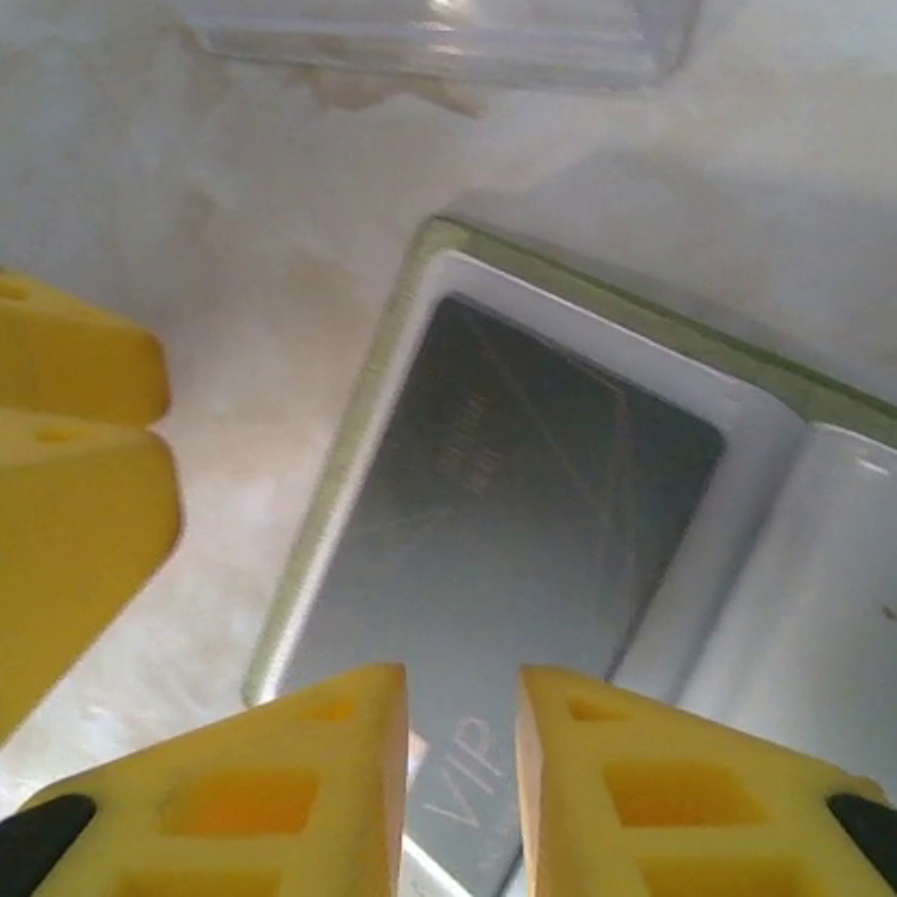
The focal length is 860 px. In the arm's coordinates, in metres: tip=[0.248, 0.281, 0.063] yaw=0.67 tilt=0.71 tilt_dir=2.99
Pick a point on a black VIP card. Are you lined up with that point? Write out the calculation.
Black VIP card: at (533, 489)
Spot straight below the gripper: (607, 626)
Offset right in the picture ≈ -0.012 m
Offset up in the picture ≈ 0.021 m
Picture right, in the arm's axes = (cos(yaw), sin(yaw)) = (cos(0.67), sin(0.67)) = (0.784, 0.621)
Picture up, in the arm's axes = (-sin(yaw), cos(yaw)) = (-0.621, 0.784)
Move = offset right * picture right + offset up * picture up = -0.012 * (0.784, 0.621) + 0.021 * (-0.621, 0.784) = (-0.022, 0.009) m
Goal = tip + move = (0.248, 0.281) + (-0.022, 0.009) = (0.226, 0.290) m
Length of the move = sqrt((-0.022)^2 + 0.009^2) = 0.024 m
Lined up (within 0.02 m)? 0.024 >= 0.02, so no
